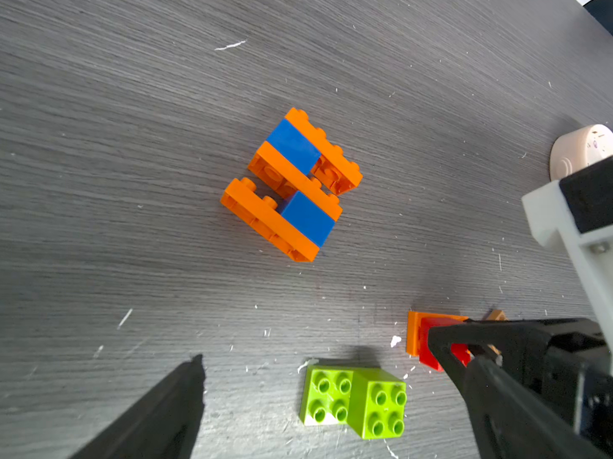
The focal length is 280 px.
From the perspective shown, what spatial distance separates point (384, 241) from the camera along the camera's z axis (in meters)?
0.234

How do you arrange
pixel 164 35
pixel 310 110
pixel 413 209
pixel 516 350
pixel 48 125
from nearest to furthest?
pixel 516 350, pixel 48 125, pixel 164 35, pixel 310 110, pixel 413 209

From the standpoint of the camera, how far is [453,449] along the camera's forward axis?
0.241 metres

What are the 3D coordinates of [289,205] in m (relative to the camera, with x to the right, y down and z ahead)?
(-0.009, -0.014, 0.170)

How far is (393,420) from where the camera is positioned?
0.602 feet

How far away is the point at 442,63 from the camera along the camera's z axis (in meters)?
0.286

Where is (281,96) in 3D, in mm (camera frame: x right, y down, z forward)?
(-17, -93, 210)

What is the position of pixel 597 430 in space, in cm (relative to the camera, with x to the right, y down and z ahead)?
(12.3, 8.0, 11.2)

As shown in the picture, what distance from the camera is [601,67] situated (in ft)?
1.519

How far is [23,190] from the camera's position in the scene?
151mm

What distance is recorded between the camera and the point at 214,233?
0.601 ft

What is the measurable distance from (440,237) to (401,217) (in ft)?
0.158

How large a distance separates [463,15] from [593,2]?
42.6cm

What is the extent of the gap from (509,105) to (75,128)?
42.3cm

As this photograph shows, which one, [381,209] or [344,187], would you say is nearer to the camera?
[344,187]

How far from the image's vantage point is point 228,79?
0.644ft

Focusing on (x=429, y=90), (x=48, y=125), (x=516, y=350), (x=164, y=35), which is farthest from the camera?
(x=429, y=90)

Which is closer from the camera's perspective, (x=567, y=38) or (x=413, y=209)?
(x=413, y=209)

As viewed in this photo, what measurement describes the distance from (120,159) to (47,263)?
0.060 metres

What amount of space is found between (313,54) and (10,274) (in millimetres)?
226

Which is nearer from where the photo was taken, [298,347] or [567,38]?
[298,347]

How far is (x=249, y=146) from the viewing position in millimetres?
197

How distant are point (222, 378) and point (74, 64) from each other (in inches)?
7.37
